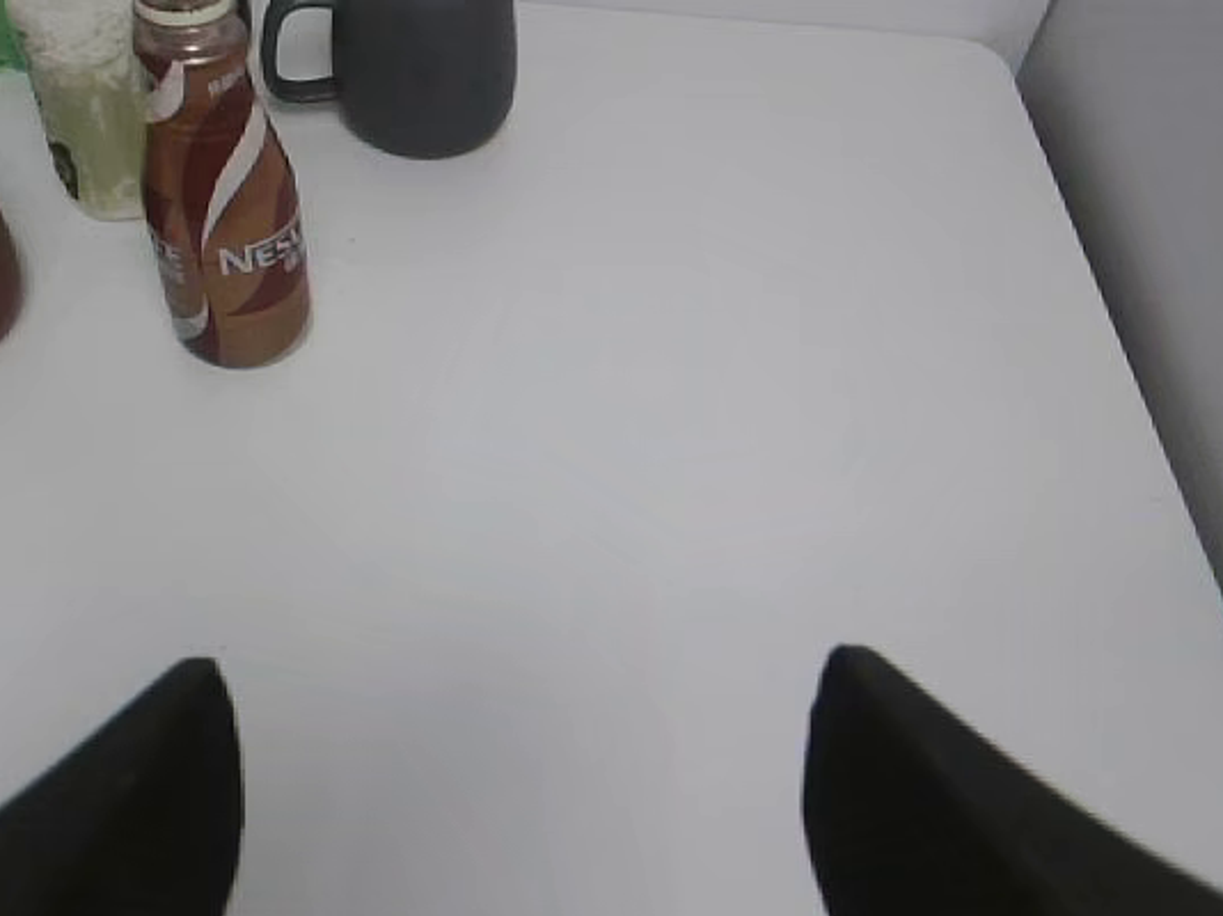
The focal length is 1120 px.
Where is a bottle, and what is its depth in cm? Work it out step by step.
Pixel: (221, 193)
Endpoints: (142, 189), (292, 171)
Size in pixels = sqrt((292 - 142)^2 + (189 - 171)^2) = 151 px
Physical size: about 5.2 cm
Distance = focal length * physical size / size in pixels = 1120 * 5.2 / 151 = 38.6 cm
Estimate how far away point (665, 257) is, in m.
0.510
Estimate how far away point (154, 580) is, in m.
0.391
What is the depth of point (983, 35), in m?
0.641
